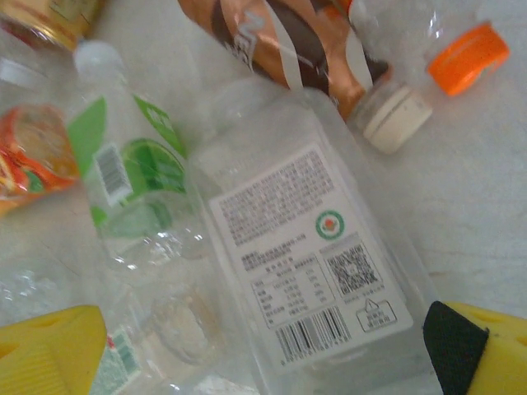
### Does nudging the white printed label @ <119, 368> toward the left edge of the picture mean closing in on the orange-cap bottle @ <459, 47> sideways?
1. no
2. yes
1

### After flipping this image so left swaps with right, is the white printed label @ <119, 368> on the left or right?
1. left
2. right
2

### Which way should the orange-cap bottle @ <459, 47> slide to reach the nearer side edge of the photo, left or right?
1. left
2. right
2

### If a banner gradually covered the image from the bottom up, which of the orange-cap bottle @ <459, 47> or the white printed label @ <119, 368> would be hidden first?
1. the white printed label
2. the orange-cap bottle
1

